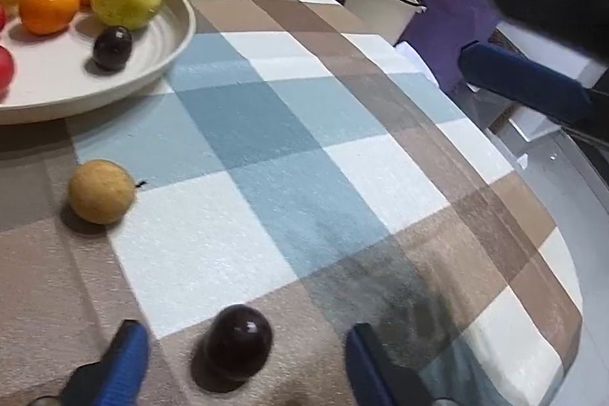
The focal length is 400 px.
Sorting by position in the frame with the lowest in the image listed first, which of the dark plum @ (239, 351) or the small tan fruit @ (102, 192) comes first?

the dark plum

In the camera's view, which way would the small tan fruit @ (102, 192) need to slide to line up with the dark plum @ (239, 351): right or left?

right

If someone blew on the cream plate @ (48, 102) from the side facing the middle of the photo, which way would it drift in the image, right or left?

left

